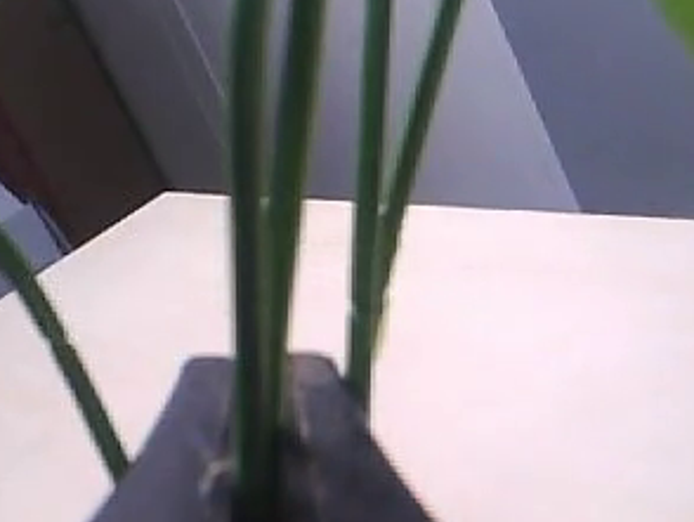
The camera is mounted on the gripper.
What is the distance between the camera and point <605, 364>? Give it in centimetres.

It's 39cm away.

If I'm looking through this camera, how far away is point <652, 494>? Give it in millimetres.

330mm, roughly.

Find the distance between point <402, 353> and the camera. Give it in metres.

Roughly 0.45m.

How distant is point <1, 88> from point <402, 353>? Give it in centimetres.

Roughly 146cm.

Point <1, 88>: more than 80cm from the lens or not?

yes

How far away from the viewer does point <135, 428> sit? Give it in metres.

0.49m from the camera.

